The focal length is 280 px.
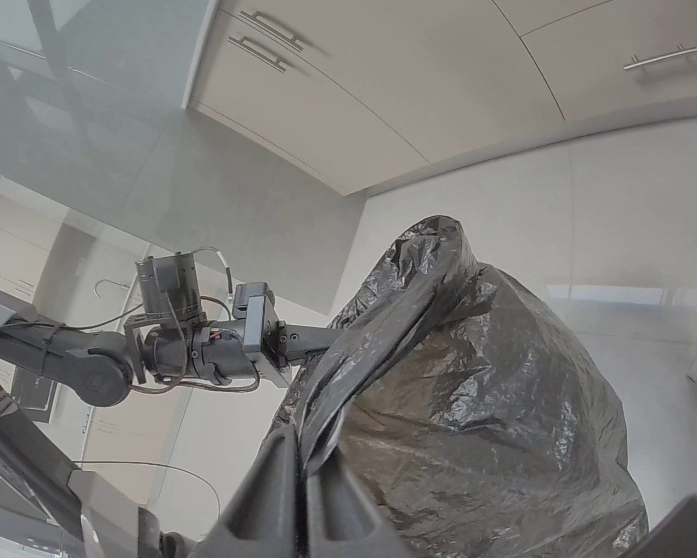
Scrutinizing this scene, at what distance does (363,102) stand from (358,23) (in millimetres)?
209

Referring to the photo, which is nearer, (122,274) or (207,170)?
(207,170)

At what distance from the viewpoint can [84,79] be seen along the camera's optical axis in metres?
0.520

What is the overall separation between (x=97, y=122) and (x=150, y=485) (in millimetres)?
2802

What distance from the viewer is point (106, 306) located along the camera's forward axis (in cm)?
189.7

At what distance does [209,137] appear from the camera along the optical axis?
79.2cm

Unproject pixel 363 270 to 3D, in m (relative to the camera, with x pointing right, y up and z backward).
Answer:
(0.054, 0.030, -1.028)

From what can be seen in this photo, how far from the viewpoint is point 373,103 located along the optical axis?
62.4 centimetres

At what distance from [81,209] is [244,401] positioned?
116.3 centimetres

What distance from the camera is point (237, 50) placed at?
52.6 cm

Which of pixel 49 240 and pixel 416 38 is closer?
pixel 416 38

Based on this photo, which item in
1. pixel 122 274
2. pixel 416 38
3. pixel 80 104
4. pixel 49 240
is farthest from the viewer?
pixel 122 274

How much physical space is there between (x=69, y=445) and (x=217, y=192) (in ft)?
9.099

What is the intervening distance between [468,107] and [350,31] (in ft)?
0.956

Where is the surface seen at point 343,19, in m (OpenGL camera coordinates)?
(0.011, 0.483, -0.422)

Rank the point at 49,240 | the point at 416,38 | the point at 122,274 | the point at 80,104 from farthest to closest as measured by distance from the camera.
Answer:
the point at 122,274 > the point at 49,240 > the point at 80,104 > the point at 416,38

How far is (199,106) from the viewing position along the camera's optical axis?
2.424 ft

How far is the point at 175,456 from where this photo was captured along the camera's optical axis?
6.046ft

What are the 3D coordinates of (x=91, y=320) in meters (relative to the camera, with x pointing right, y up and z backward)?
(-2.180, -0.361, -1.807)

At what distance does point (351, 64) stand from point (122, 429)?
2.733m

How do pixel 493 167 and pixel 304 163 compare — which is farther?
pixel 304 163

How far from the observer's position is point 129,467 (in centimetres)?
167.9

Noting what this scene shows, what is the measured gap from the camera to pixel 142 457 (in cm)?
176.0
